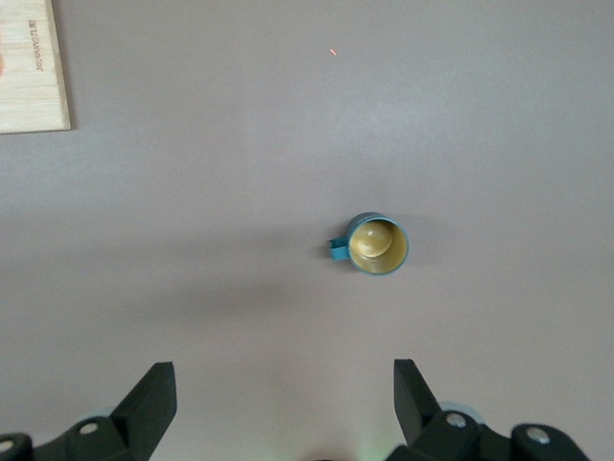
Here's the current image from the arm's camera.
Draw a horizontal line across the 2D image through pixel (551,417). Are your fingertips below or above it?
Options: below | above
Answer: above
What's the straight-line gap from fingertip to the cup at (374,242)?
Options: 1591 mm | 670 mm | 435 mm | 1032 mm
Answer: 435 mm
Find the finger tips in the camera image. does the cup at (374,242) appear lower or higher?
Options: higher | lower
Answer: higher
